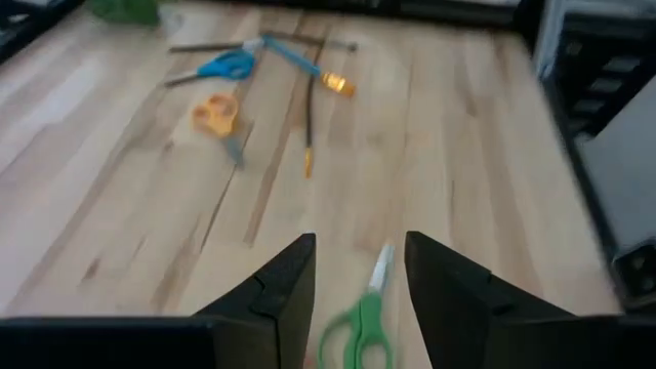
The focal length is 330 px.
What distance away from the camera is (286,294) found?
6.5 centimetres

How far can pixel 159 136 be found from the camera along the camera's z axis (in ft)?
1.219

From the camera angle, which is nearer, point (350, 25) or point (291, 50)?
point (291, 50)

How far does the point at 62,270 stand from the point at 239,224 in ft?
0.489

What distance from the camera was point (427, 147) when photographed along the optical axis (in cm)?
37.9

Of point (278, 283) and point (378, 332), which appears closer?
point (278, 283)

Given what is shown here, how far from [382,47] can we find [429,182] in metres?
0.254

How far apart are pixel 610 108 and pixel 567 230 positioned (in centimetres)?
42.6

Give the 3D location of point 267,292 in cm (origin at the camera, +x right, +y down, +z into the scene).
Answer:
(-1.3, 2.1, 6.6)

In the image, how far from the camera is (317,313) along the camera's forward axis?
0.265 meters

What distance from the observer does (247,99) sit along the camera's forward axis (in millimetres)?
415

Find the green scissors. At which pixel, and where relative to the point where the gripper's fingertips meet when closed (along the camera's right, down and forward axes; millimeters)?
(358, 323), offset (11, 86, 147)

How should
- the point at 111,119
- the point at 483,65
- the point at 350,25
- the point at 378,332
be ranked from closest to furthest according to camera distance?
the point at 378,332
the point at 111,119
the point at 483,65
the point at 350,25

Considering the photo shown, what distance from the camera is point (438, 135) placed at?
15.33 inches

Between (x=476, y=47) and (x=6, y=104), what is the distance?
63.2cm

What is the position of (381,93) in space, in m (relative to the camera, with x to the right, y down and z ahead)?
(0.066, -0.122, 0.431)

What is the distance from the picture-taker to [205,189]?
0.332 m

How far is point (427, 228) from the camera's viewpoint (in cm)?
31.5
